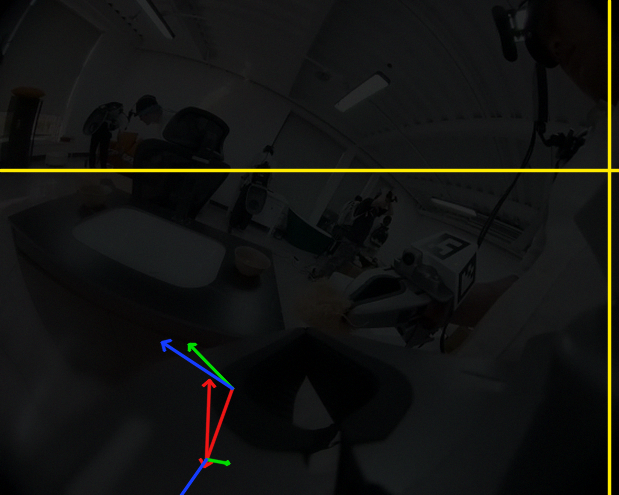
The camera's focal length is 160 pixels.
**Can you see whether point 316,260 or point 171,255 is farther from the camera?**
Point 316,260

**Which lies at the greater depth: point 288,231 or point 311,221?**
Point 311,221

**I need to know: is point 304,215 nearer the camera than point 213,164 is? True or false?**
False

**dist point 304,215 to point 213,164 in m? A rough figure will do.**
3.4 m

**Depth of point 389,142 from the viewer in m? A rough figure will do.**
2.9 m

